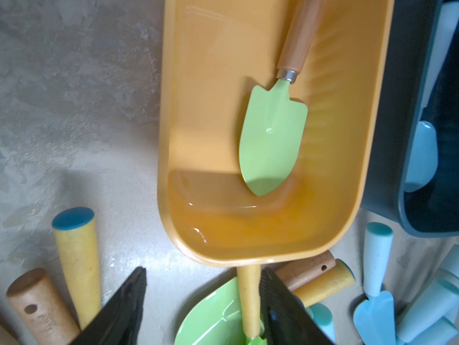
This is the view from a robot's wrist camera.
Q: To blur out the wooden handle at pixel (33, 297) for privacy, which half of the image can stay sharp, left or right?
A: right
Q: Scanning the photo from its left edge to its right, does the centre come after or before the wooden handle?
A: after
